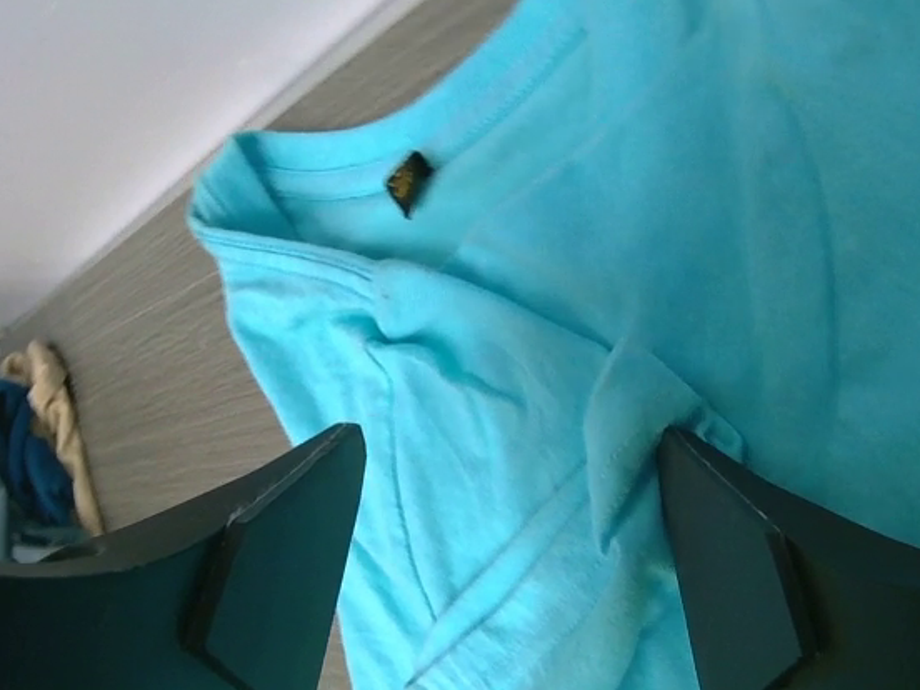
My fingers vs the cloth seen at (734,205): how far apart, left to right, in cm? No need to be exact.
Right by 5 cm
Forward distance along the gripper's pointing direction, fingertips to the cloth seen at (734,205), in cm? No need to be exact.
3 cm
